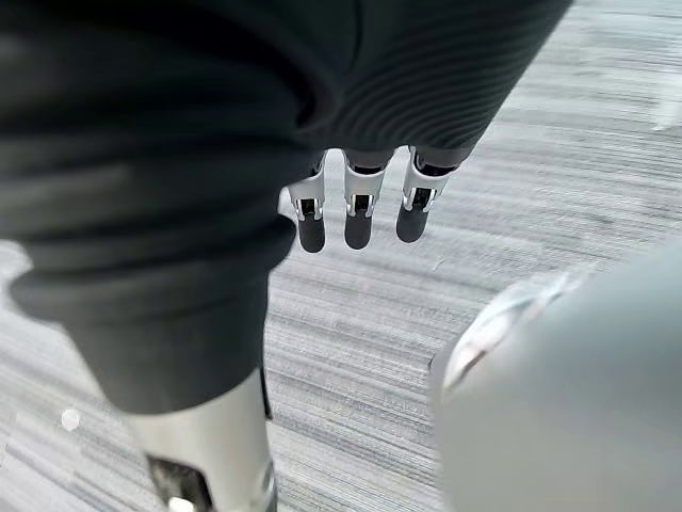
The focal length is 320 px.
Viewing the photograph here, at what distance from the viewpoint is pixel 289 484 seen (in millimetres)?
578

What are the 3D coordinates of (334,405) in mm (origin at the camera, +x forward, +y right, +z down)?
(571, 4, 240)

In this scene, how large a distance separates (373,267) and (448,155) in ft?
1.55

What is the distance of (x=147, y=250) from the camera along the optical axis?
50 mm

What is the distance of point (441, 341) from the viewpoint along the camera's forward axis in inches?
20.96

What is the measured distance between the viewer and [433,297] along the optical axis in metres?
0.55

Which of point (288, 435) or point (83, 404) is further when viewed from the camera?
point (83, 404)

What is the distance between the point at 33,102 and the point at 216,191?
23mm

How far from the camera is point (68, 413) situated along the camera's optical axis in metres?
0.75

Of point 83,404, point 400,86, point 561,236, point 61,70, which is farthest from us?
point 83,404

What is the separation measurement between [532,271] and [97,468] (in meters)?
0.95

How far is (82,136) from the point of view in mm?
41

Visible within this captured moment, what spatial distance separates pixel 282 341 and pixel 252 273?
22.63 inches

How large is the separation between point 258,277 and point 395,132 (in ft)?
0.17

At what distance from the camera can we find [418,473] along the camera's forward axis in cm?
52.0

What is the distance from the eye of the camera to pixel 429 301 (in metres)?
0.55

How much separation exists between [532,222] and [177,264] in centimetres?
58.8

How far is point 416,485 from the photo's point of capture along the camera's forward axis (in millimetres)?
519

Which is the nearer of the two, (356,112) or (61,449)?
(356,112)

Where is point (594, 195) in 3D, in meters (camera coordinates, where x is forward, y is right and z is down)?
(0.509, 0.412, -0.116)

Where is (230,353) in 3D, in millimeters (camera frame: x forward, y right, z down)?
(64, -20, 17)

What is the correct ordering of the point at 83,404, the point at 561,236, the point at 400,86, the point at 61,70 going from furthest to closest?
the point at 83,404 → the point at 561,236 → the point at 400,86 → the point at 61,70

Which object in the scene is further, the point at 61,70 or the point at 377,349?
the point at 377,349
